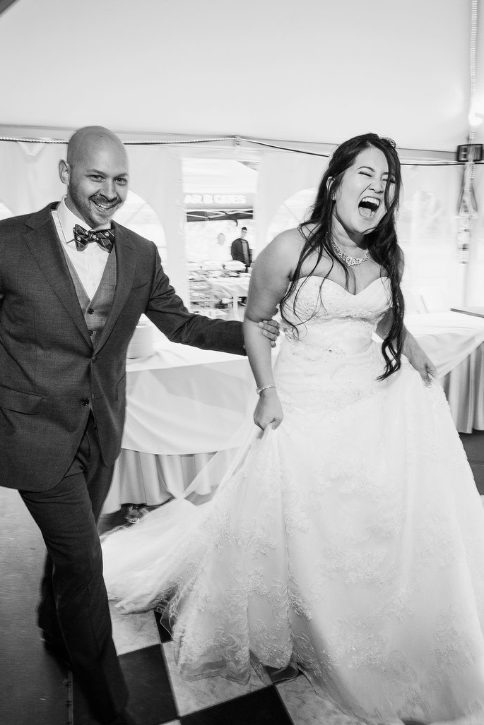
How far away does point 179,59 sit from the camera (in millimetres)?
3639

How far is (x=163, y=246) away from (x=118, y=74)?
5.40 feet

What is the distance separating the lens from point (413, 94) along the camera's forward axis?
437 centimetres

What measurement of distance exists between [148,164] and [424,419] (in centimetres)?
401

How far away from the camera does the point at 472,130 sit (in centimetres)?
520

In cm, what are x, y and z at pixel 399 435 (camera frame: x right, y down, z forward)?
(54, 25, 169)

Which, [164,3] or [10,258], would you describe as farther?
[164,3]

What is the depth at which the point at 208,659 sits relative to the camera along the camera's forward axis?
6.04 feet

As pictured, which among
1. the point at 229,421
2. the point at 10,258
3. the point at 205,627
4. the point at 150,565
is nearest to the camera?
the point at 10,258

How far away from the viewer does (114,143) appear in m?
1.37

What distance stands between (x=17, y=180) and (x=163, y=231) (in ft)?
4.53

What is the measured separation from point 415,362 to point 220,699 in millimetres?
1383

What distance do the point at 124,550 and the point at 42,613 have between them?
1.69ft

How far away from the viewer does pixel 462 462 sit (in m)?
1.82

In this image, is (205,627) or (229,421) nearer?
(205,627)

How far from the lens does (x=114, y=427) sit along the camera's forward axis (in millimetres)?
1568

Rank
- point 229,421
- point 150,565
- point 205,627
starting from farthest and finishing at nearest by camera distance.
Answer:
point 229,421 → point 150,565 → point 205,627

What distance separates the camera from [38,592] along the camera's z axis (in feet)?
8.01

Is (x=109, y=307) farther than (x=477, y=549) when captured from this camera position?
No

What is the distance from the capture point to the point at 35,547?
2818mm

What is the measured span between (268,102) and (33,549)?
3.95 metres

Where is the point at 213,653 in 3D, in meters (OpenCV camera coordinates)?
(-0.10, 1.01, 1.83)

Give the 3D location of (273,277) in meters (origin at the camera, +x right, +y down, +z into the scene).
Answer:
(0.11, -0.31, 1.75)
